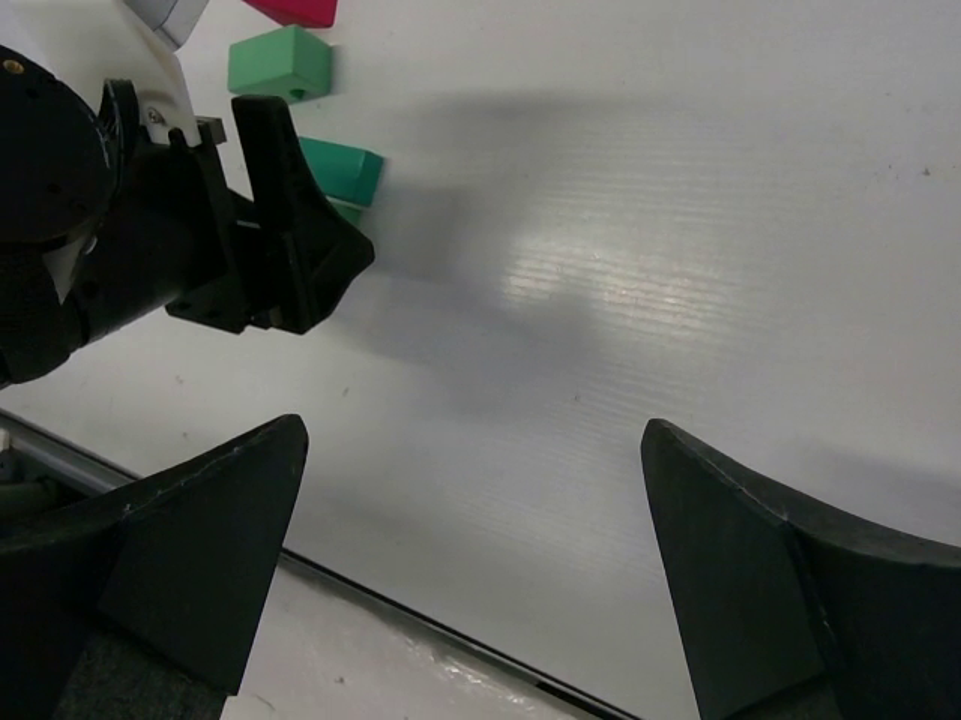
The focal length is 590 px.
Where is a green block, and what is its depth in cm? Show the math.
Location: (286, 63)
Endpoints: (228, 64), (332, 64)
Size in pixels = 332 − 228 = 104 px
Real size ≈ 6.5 cm
Depth = focal length × real size / size in pixels = 590 × 6.5 / 104 = 36.9 cm
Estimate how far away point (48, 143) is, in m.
0.14
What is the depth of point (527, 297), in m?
0.29
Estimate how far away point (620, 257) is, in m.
0.27
